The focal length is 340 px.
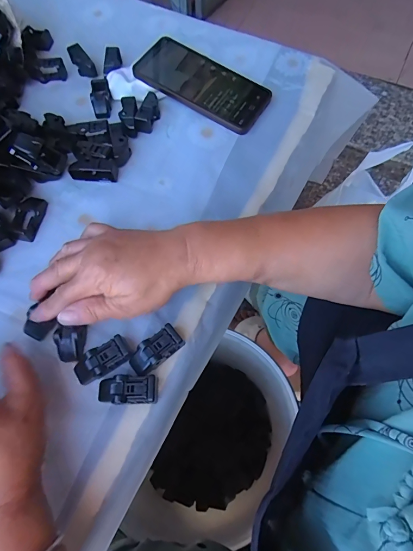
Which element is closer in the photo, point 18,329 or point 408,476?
point 408,476

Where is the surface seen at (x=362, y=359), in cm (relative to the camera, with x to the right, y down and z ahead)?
(9.6, 5.2, 21.0)

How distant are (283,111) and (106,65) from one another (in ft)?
0.76

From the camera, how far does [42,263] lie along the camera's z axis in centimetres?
34.6

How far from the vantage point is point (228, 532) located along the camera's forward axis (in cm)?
46.8

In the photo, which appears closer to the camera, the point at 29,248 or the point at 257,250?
the point at 257,250

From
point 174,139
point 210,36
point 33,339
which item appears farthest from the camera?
point 210,36

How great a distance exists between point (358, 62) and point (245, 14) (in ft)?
1.90

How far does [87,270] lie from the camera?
0.898 ft

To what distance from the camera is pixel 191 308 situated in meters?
0.32

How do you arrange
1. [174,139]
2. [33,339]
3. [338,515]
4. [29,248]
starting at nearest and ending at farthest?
[338,515]
[33,339]
[29,248]
[174,139]

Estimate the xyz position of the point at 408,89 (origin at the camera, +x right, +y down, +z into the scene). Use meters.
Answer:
(0.650, -0.599, 1.091)

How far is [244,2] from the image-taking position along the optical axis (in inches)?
56.32

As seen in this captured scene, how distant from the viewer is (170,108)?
1.392 ft

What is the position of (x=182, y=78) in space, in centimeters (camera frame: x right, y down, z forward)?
(-3.0, -24.6, 42.3)

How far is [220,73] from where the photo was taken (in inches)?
16.97

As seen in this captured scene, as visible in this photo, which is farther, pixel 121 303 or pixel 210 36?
pixel 210 36

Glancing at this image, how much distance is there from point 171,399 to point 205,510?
15.23 inches

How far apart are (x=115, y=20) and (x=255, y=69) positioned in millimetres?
231

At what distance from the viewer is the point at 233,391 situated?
65.4cm

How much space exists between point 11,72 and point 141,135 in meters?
0.19

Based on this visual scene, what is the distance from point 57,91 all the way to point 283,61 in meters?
0.30

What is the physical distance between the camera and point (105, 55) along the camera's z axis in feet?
1.43
